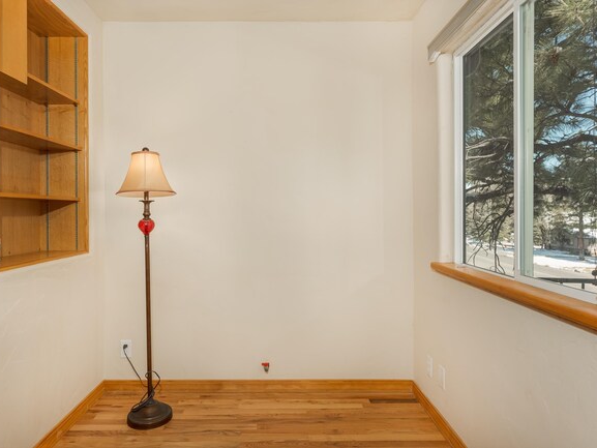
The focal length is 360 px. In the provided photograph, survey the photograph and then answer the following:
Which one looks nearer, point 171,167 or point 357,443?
point 357,443

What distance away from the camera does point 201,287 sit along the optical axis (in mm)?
2636

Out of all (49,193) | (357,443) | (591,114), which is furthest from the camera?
(49,193)

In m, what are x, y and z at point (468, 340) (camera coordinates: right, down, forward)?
(0.88, 0.60, 1.87)

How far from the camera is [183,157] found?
103 inches

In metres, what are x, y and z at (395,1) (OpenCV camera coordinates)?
(0.64, -1.46, 2.38)

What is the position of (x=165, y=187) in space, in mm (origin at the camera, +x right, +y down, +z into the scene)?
(-778, -211, 2129)

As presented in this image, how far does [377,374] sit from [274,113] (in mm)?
2026

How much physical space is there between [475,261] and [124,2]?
2.72 metres

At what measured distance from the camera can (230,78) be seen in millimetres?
2621

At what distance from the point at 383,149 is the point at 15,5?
2.24m

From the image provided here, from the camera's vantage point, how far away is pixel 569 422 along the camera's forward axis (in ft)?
3.96

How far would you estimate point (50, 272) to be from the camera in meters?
2.03

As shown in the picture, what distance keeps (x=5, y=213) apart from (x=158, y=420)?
4.91ft

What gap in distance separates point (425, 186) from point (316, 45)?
1.28 m

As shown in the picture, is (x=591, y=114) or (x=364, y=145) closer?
(x=591, y=114)

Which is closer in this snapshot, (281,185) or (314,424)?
(314,424)

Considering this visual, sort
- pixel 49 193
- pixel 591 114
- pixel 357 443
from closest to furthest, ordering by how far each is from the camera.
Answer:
1. pixel 591 114
2. pixel 357 443
3. pixel 49 193

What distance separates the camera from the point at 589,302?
120 centimetres

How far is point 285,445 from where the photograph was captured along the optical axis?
6.59 feet

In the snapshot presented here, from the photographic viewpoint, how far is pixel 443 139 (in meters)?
2.17

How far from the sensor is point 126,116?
8.57 feet

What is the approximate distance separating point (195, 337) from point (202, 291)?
34 centimetres
